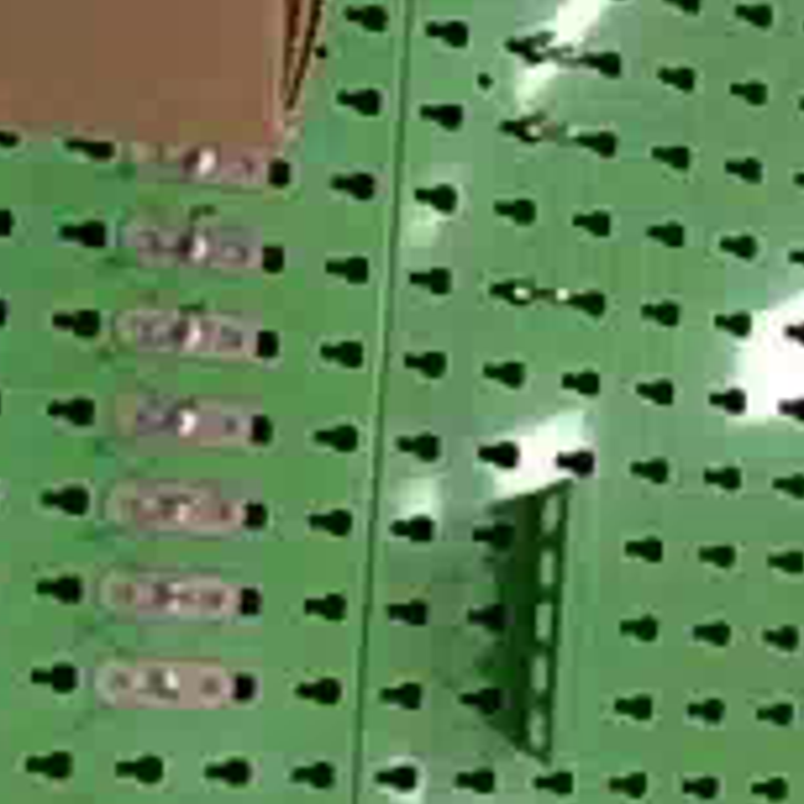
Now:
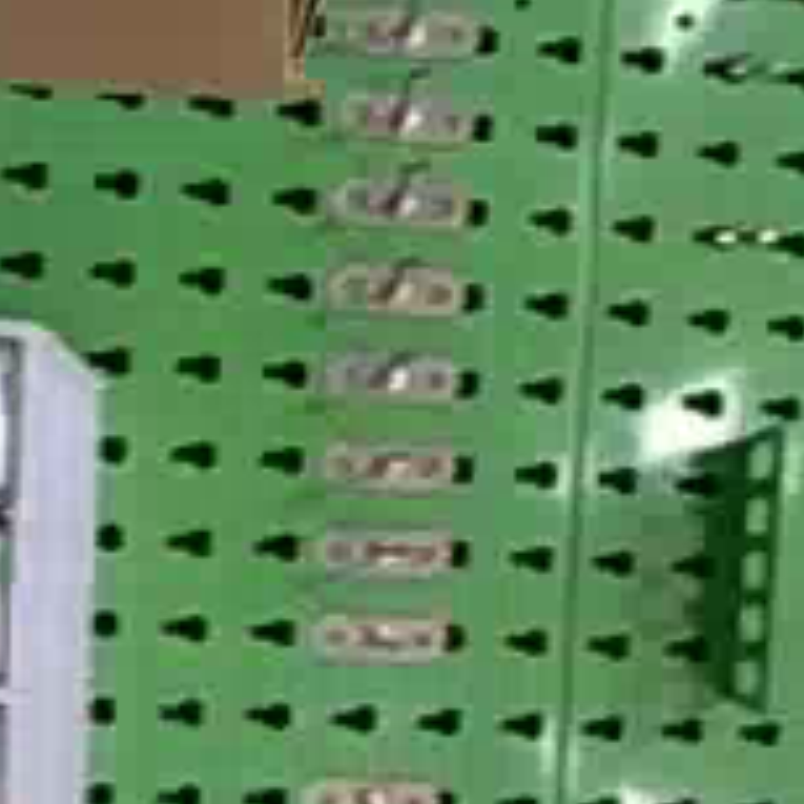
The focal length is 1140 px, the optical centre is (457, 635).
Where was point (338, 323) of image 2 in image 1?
[127, 362]
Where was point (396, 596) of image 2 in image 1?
[185, 641]
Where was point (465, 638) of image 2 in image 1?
[254, 686]
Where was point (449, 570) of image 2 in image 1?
[239, 616]
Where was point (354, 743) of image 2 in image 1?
[139, 794]
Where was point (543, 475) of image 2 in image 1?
[337, 522]
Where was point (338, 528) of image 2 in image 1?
[124, 570]
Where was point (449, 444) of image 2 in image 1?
[240, 488]
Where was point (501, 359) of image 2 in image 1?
[294, 405]
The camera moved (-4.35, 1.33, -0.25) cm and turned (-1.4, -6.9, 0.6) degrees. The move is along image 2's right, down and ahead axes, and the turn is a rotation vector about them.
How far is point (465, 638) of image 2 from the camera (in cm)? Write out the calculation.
Same point in image 1: (254, 686)
Lens distortion: small
Corrected for the turn = (254, 686) rotated by (1.4, 6.9, -0.6) degrees = (394, 659)
Parallax in x = 394 - 465 = -71 px
Pixels from centre = 394 - 457 = -63 px
Depth = (focal length · move right - pixels from centre · move ahead) / parallax = (1140 · (-4.35) - (-63) · (-0.25)) / (-71) = (-4959 - 15.75) / (-71) = -4974.75 / (-71) = 70.1 cm
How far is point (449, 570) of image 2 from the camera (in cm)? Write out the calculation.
Same point in image 1: (239, 616)
Lens distortion: small
Corrected for the turn = (239, 616) rotated by (1.4, 6.9, -0.6) degrees = (378, 590)
Parallax in x = 378 - 449 = -71 px
Pixels from centre = 378 - 457 = -79 px
Depth = (focal length · move right - pixels from centre · move ahead) / parallax = (1140 · (-4.35) - (-79) · (-0.25)) / (-71) = (-4959 - 19.75) / (-71) = -4978.75 / (-71) = 70.1 cm
